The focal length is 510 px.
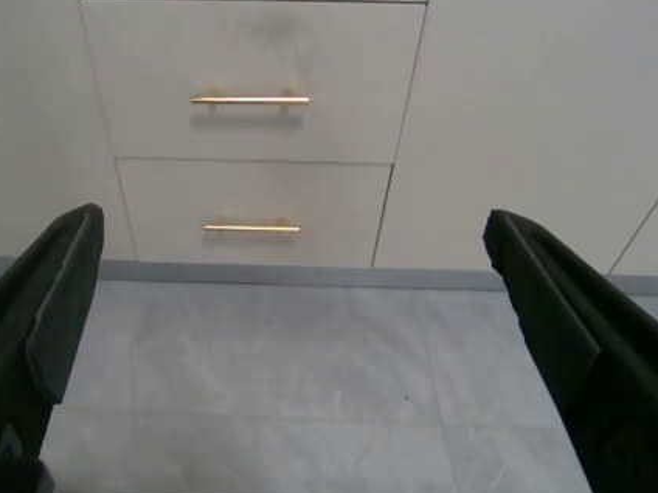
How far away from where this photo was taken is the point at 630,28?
0.64 metres

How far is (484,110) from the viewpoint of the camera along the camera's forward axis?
70.4 cm

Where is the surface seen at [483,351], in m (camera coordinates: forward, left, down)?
(0.915, -0.258, 0.179)

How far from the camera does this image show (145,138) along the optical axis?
690 millimetres

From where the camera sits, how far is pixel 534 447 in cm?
81.5

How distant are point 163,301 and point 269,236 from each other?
26.9 centimetres

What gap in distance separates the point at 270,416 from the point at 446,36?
0.59 metres

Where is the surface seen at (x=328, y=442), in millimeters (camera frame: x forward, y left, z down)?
(779, 5, 297)

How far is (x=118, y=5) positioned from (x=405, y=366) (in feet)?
2.25

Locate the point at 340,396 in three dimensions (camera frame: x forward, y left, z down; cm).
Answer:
(83.1, -1.5, 24.1)

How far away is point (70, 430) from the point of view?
76.2 cm

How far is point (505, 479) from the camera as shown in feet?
2.55

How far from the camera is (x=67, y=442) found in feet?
2.45

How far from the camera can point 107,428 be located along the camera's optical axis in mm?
766

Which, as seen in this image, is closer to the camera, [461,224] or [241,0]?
[241,0]

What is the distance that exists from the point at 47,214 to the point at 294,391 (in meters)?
0.50

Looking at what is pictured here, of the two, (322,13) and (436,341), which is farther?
(436,341)

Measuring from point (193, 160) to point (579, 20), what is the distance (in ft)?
1.69

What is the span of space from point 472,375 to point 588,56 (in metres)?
0.51

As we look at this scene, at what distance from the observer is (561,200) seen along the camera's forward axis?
32.75 inches
